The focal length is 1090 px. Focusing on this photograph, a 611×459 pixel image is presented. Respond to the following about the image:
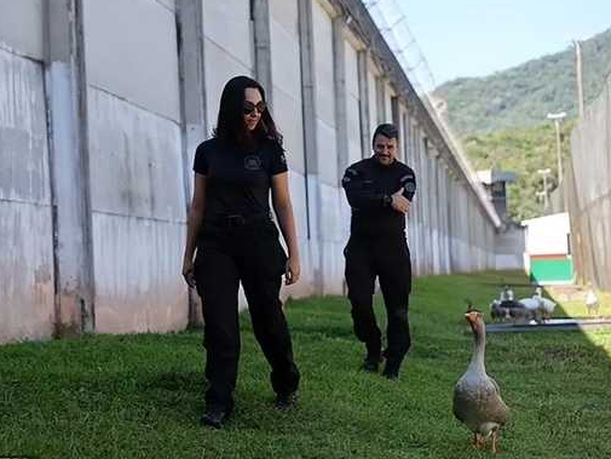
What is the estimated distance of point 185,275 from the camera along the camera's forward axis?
18.1ft

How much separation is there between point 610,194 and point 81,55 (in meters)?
13.3

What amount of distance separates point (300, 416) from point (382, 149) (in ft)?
7.96

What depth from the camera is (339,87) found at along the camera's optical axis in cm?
2234

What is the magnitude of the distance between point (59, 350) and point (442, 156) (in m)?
38.5

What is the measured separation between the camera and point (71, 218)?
846 centimetres

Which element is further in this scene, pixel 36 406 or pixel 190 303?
pixel 190 303

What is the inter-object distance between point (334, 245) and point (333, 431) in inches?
587

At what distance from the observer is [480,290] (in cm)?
2757

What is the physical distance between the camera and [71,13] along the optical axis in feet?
28.3

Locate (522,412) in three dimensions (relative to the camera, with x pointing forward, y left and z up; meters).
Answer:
(6.80, -1.36, -1.14)

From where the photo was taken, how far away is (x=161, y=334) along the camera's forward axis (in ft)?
30.1

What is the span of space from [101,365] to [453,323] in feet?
26.6

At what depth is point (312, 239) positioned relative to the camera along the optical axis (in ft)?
59.9

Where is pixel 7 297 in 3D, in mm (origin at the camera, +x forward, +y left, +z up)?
(7519, 2060, -469)

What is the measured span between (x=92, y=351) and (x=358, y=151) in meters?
18.3

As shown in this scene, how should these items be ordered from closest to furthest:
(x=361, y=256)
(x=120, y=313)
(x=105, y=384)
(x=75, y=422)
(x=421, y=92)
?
(x=75, y=422)
(x=105, y=384)
(x=361, y=256)
(x=120, y=313)
(x=421, y=92)

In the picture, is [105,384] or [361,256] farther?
[361,256]

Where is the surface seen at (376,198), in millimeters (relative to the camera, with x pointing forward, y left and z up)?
(7433, -489, 215)

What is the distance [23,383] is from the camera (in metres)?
5.75

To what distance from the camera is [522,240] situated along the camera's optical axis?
7548 cm

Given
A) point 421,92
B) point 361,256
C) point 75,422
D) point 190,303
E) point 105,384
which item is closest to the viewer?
point 75,422

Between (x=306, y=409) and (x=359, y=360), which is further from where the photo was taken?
(x=359, y=360)
